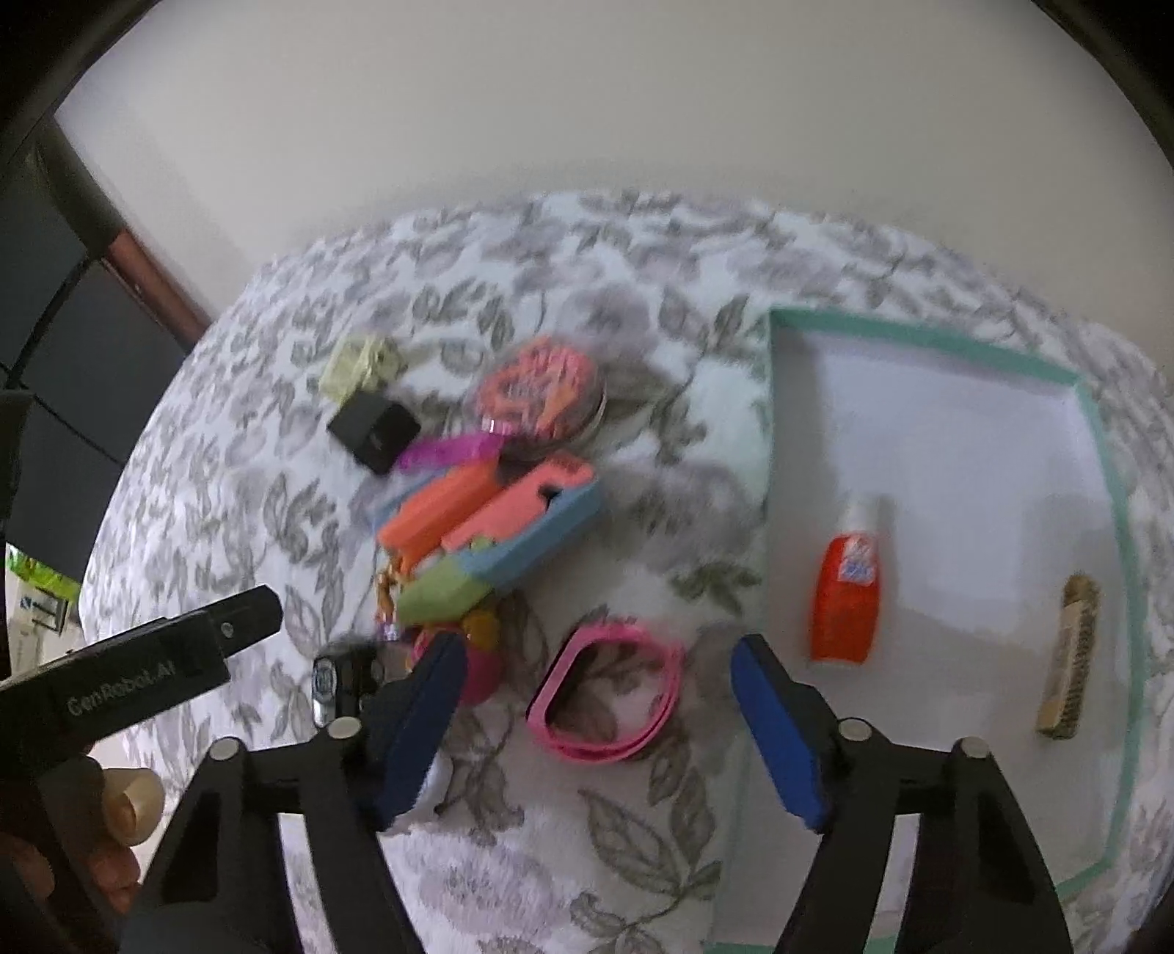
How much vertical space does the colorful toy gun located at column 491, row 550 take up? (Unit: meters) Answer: 0.036 m
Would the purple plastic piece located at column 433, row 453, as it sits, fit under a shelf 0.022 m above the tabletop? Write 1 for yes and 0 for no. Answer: 0
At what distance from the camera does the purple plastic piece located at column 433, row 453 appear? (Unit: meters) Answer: 0.216 m
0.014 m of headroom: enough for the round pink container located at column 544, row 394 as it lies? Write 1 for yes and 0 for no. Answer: 0
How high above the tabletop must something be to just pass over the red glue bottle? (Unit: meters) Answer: 0.022 m
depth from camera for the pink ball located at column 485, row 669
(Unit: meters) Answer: 0.165 m
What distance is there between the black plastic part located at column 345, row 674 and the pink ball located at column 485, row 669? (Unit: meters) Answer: 0.075 m
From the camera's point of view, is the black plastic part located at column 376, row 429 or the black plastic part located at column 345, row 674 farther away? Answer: The black plastic part located at column 376, row 429
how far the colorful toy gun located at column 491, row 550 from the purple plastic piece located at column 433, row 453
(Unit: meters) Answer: 0.072 m
